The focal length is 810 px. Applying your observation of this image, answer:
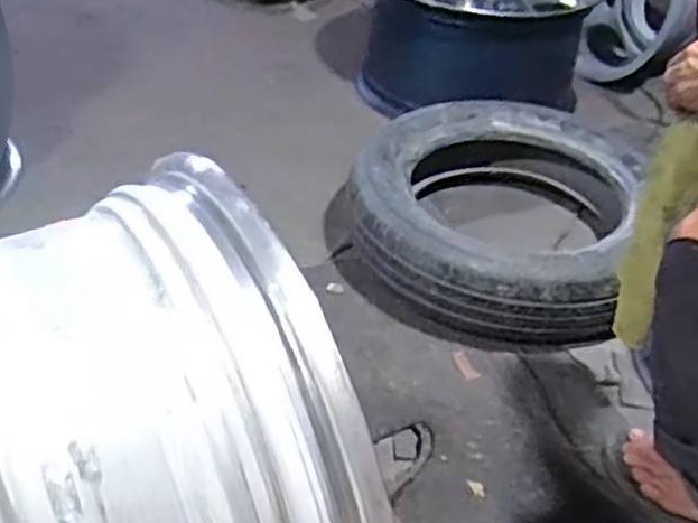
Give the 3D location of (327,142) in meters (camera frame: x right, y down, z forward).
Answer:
(-0.041, -0.218, 1.533)

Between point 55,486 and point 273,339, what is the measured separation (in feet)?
0.429

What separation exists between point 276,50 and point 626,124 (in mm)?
815

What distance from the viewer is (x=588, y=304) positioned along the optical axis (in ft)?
3.630

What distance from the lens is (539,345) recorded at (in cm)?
116.3

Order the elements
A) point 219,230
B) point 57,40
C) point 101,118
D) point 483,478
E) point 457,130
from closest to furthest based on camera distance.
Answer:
1. point 219,230
2. point 483,478
3. point 457,130
4. point 101,118
5. point 57,40

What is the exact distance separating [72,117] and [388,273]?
0.762m

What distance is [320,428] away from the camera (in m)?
0.420

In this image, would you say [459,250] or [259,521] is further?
[459,250]

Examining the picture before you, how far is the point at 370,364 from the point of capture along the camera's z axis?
3.639ft

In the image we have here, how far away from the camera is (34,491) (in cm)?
37.6

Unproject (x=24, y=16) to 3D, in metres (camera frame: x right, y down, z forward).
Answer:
(-0.803, -0.599, 2.035)

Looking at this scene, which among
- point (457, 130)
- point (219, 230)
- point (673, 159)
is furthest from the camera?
point (457, 130)

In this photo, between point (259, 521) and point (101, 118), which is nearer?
point (259, 521)

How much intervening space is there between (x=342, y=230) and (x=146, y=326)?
95.6cm

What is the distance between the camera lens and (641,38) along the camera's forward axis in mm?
1718

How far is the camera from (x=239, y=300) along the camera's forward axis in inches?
17.46

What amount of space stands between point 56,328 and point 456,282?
0.781m

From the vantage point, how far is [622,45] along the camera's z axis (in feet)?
5.870

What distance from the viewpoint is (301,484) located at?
0.408 meters

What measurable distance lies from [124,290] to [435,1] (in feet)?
4.092

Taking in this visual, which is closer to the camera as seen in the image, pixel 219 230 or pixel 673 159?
pixel 219 230

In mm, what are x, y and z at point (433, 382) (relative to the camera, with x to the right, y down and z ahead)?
(113, 166, 1096)
